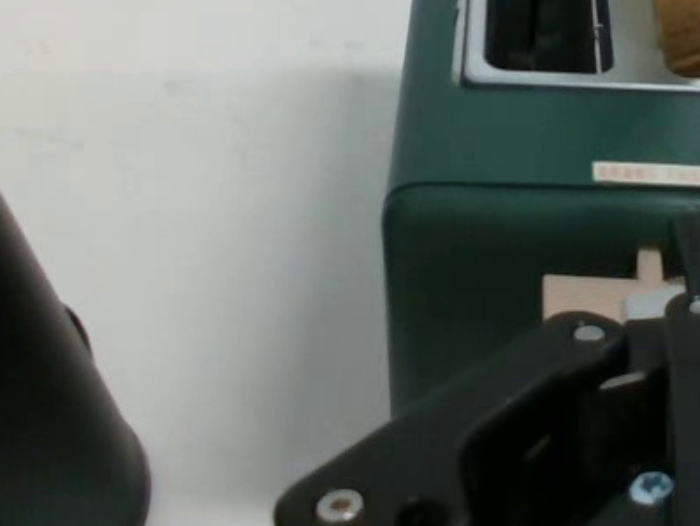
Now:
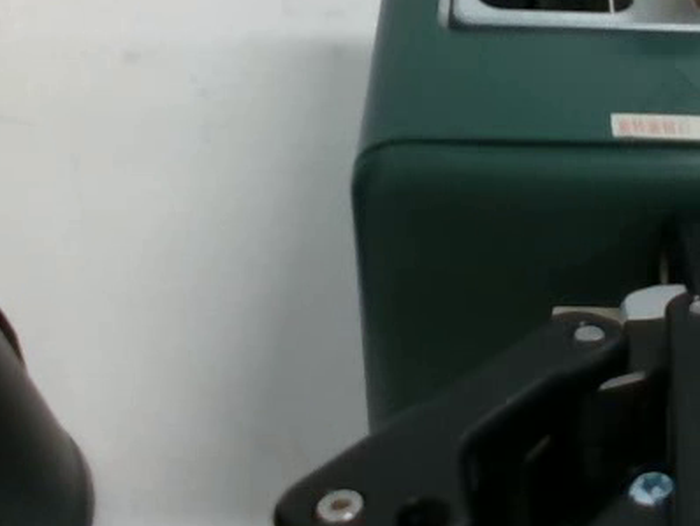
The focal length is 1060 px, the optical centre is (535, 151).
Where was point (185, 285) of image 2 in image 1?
[224, 295]
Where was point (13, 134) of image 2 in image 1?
[67, 157]
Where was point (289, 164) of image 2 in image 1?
[315, 185]
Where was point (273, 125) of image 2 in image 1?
[300, 150]
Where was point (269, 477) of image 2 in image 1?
[301, 463]
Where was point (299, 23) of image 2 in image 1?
[323, 55]
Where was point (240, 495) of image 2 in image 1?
[275, 478]
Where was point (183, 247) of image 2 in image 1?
[222, 260]
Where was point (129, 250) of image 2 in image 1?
[174, 263]
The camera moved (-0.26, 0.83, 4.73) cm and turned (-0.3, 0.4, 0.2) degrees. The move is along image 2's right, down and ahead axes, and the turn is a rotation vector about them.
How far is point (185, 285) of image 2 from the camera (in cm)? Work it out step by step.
Same point in image 1: (224, 295)
Lens distortion: small
Without the rotation = (224, 295) rotated by (0.3, -0.4, -0.2) degrees = (217, 291)
Parallax in x = 217 - 185 = 32 px
Pixels from centre = 217 - 535 = -318 px
Depth = (focal length · move right - pixels from centre · move ahead) / parallax = (1060 · (-0.26) - (-318) · 4.73) / 32 = (-275.6 - (-1504.14)) / 32 = 1228.54 / 32 = 38.4 cm
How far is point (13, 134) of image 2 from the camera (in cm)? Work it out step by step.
Same point in image 1: (67, 157)
Lens distortion: small
Without the rotation = (67, 157) rotated by (0.3, -0.4, -0.2) degrees = (58, 153)
Parallax in x = 58 - 13 = 45 px
Pixels from centre = 58 - 535 = -477 px
Depth = (focal length · move right - pixels from centre · move ahead) / parallax = (1060 · (-0.26) - (-477) · 4.73) / 45 = (-275.6 - (-2256.21)) / 45 = 1980.61 / 45 = 44.0 cm
